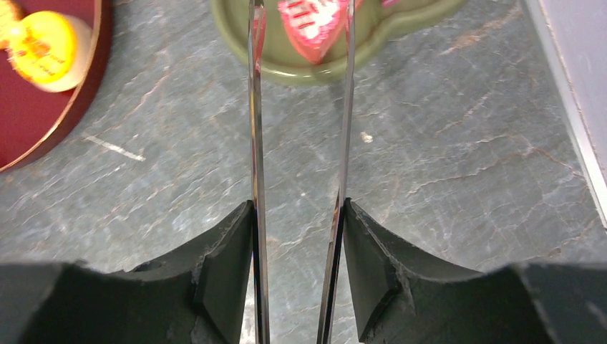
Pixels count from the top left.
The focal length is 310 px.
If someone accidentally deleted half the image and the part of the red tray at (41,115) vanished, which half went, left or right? Left
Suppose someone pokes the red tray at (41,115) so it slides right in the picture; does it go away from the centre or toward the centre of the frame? Toward the centre
